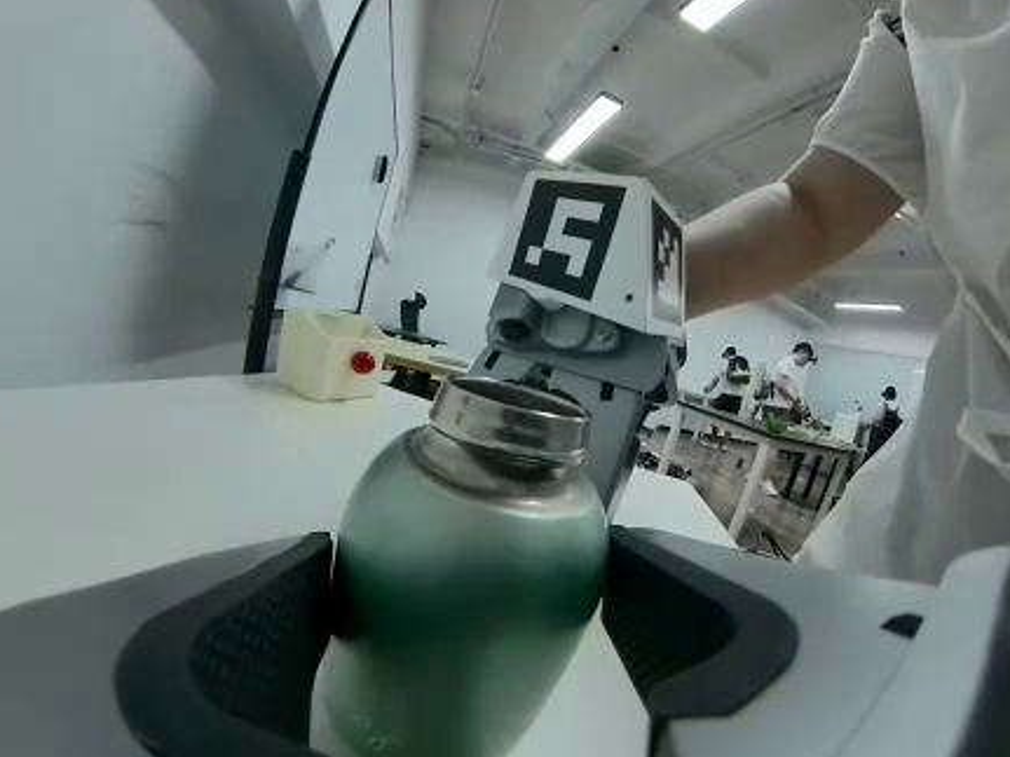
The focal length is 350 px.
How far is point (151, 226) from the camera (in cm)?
57.0
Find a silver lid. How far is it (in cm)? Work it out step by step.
Pixel: (490, 413)
Edge pixels: (435, 402), (586, 435)
Size in the image = √((586 - 435)² + (435 - 402)²) = 155 px
Actual size ≈ 3.9 cm
Distance = focal length × actual size / size in the image = 350 × 3.9 / 155 = 8.8 cm
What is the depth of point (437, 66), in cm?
267.3
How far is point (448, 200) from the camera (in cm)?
441.2
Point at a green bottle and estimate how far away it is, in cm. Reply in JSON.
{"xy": [474, 530], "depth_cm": 7.8}
